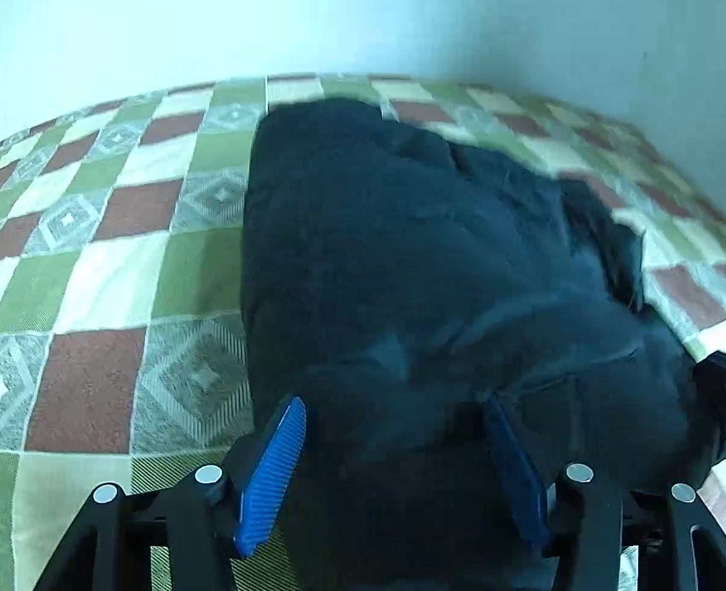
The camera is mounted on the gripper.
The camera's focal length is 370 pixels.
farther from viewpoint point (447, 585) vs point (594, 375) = point (594, 375)
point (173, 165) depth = 40.6 cm
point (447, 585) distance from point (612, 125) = 109.5 cm
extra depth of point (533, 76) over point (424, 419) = 64.5 cm
